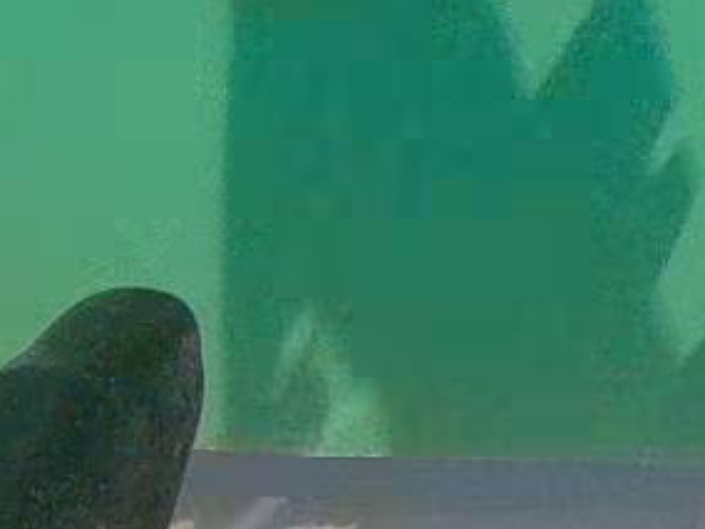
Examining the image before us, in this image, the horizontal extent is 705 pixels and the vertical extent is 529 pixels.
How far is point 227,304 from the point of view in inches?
11.46

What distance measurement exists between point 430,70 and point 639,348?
0.423 feet

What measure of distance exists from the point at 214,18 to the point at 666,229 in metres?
0.143

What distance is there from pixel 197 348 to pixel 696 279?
234 mm

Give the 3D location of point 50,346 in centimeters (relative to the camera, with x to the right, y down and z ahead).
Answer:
(-2.5, 0.7, 8.8)

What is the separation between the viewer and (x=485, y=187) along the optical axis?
0.898 feet

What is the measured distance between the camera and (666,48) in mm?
250

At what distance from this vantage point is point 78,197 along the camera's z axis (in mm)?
263

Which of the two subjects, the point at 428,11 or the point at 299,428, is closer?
the point at 428,11

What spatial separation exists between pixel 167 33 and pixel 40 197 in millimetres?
57

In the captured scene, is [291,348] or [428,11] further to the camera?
[291,348]

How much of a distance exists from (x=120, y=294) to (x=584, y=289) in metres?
0.221

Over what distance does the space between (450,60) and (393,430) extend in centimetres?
13.8

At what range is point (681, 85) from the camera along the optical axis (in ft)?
0.846

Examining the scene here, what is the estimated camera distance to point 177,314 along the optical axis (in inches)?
3.93

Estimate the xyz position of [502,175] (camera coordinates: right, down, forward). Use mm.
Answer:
(41, -24, 271)

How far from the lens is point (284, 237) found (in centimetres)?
27.8

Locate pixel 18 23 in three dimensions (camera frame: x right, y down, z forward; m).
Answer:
(-0.075, -0.054, 0.232)

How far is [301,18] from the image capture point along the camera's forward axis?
0.237 meters

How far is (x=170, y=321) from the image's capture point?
0.096 metres

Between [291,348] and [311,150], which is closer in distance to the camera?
[311,150]
